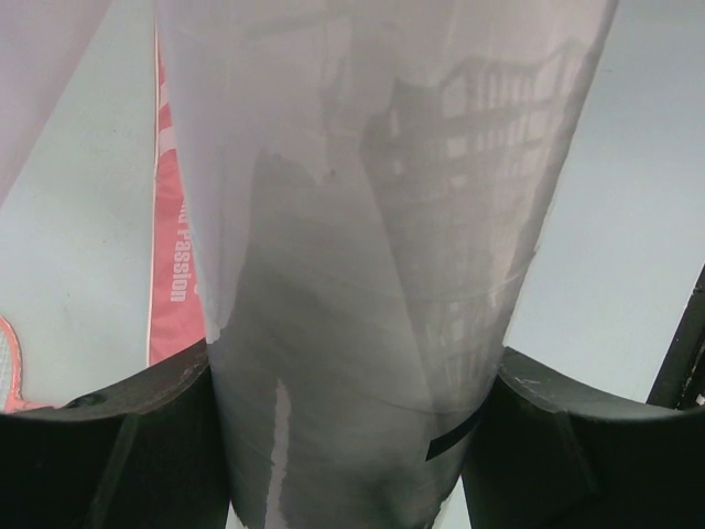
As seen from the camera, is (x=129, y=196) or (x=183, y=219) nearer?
(x=183, y=219)

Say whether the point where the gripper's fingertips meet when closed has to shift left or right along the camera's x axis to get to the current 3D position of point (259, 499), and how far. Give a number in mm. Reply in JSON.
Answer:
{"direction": "left", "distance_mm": 20}

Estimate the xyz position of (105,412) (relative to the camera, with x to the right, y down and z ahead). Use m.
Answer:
(-0.038, 0.022, 0.064)

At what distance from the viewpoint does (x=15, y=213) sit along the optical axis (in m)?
0.530

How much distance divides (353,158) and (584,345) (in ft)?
0.887

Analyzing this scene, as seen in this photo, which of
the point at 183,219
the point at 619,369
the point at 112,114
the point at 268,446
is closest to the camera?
the point at 268,446

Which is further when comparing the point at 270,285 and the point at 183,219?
the point at 183,219

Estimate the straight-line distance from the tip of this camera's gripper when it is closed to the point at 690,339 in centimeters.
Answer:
22.8

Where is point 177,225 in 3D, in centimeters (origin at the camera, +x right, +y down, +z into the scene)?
(-16.9, -4.0, 40.7)

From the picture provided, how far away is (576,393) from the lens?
7.7 cm

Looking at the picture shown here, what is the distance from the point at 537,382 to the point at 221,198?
6.7cm

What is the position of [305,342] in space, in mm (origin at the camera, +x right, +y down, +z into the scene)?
(-8, 12, 68)

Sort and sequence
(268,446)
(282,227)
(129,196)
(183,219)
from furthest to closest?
(129,196), (183,219), (268,446), (282,227)

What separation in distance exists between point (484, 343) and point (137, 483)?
0.199 feet

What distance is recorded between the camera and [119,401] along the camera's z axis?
0.240ft

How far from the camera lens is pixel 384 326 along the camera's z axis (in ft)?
0.217

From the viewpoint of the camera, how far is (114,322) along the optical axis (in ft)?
1.397

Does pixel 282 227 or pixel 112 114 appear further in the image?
pixel 112 114

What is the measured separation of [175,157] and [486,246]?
43.0cm

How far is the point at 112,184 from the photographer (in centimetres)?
47.5

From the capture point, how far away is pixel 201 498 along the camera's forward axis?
0.291 ft

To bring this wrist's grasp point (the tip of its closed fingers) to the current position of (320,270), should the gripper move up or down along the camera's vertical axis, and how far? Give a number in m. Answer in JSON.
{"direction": "up", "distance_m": 0.017}

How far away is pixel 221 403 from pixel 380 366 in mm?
43

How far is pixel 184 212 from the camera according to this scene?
0.408 m

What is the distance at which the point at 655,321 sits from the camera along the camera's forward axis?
26.2cm

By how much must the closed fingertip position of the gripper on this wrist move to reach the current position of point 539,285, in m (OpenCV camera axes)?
(0.126, -0.006, 0.141)

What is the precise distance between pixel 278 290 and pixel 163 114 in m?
0.462
